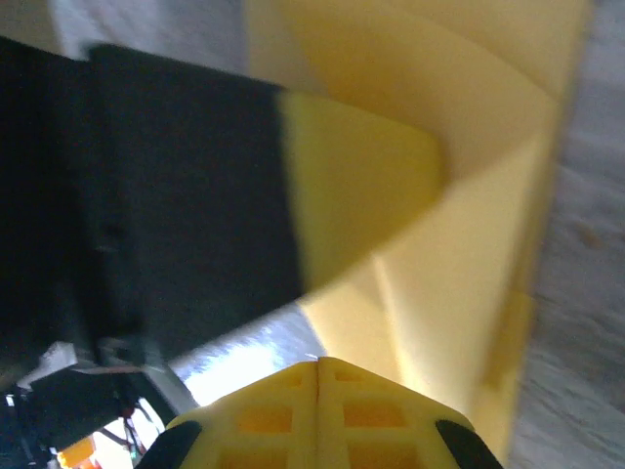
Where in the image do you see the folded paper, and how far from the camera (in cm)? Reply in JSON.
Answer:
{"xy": [469, 274], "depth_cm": 9.0}

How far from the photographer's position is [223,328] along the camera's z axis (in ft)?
0.22

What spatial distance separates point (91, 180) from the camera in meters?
0.07

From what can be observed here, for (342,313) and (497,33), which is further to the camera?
(342,313)

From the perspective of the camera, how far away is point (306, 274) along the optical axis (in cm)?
6.5

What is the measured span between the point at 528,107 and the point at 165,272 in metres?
0.07

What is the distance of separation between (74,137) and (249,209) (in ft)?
0.11

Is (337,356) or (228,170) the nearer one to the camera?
(228,170)

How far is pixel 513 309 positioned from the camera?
8.4 centimetres

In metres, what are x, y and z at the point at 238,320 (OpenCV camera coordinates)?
(-0.013, 0.015, 0.067)

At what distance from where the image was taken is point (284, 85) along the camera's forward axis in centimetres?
11.6

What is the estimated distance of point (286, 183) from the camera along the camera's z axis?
2.43 inches

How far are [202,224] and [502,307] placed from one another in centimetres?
6.8

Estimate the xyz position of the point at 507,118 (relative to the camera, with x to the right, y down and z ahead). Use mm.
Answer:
(39, -23, 75)

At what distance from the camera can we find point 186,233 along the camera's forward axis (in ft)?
0.21

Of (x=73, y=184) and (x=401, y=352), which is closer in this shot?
(x=73, y=184)

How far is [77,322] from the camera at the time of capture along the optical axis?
0.07 metres

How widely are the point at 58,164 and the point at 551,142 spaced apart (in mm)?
91
